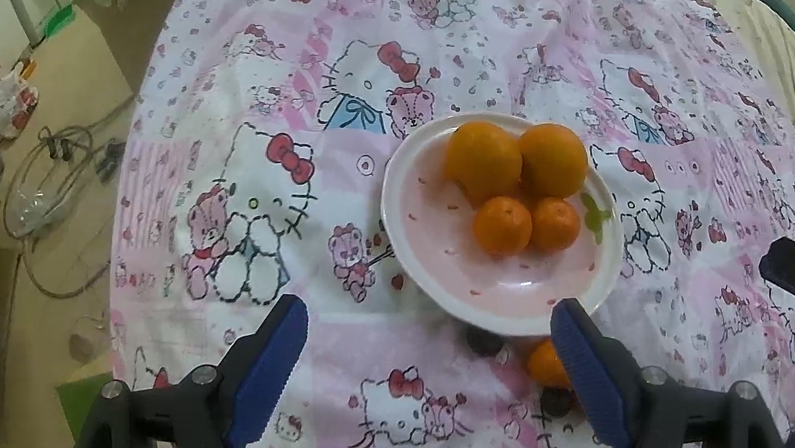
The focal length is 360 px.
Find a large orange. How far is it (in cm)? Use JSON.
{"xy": [554, 153], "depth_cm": 26.7}
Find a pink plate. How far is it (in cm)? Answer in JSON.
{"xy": [511, 296], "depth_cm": 25.1}
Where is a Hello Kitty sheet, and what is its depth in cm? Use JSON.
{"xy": [359, 16], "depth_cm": 37.8}
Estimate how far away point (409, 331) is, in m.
0.227
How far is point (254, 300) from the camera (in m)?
0.206
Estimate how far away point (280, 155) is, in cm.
25.2
